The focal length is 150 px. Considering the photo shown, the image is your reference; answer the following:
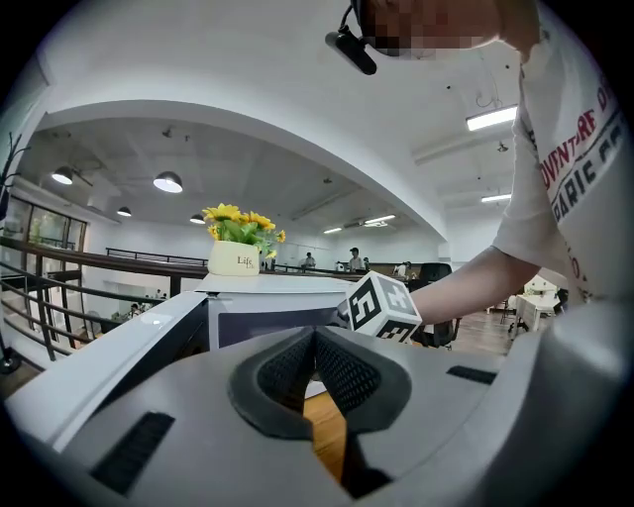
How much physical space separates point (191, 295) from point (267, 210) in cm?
497.1

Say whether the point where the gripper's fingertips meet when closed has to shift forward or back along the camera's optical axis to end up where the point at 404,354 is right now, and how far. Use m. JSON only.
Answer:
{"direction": "back", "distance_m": 0.049}

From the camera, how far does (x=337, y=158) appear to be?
1.20 metres

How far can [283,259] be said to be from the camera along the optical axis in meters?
4.86

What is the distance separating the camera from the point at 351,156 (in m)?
1.29

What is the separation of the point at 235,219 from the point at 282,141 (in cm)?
108.3

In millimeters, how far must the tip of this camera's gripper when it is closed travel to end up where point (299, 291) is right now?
143

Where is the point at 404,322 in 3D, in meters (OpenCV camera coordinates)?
(0.096, 0.073, 0.141)

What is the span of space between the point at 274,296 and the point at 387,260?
524.7 centimetres

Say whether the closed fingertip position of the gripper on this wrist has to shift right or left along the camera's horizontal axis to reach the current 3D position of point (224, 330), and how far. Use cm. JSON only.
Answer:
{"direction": "left", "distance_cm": 13.6}

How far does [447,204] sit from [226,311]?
5258 mm

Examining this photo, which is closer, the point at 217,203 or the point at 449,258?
the point at 449,258

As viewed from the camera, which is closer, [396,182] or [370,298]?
[370,298]

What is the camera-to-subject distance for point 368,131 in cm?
152.5

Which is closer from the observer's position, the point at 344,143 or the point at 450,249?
the point at 344,143

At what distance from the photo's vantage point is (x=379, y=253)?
503.6 centimetres

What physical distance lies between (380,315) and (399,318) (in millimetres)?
22

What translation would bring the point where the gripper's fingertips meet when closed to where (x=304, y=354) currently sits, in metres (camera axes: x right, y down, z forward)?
(-0.016, 0.014, -0.020)

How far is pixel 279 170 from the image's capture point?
2.98 metres

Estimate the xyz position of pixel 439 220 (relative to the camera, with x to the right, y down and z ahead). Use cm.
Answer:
(301.0, -86.1, 300.2)

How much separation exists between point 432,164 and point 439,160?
6.57 inches

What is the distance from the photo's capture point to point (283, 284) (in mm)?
291

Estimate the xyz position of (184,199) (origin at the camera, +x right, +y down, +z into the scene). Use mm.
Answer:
(-3887, -1660, 3430)

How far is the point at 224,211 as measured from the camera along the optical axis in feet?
0.98

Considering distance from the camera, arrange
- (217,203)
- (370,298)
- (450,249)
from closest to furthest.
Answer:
1. (370,298)
2. (450,249)
3. (217,203)

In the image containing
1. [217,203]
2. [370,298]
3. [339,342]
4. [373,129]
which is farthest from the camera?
[217,203]

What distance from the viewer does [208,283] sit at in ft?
0.65
